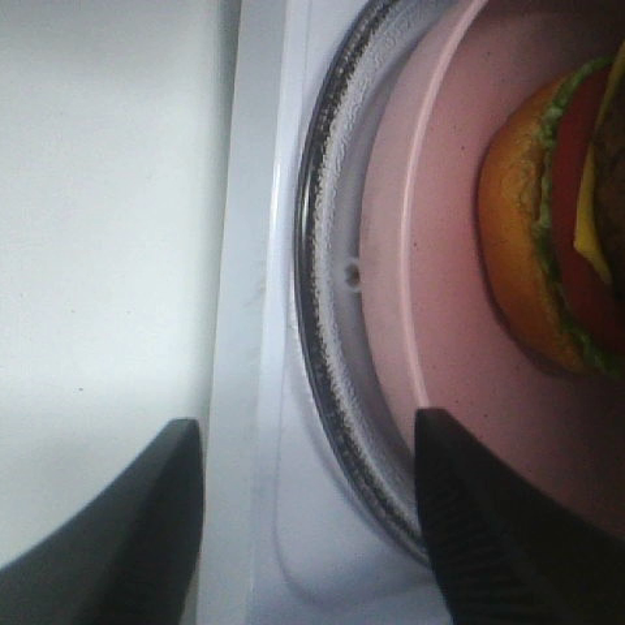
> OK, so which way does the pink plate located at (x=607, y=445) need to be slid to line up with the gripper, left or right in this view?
Left
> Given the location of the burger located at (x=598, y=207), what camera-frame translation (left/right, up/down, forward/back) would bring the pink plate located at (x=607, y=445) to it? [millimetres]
Left by 29 mm, then up by 85 mm, then back by 58 mm
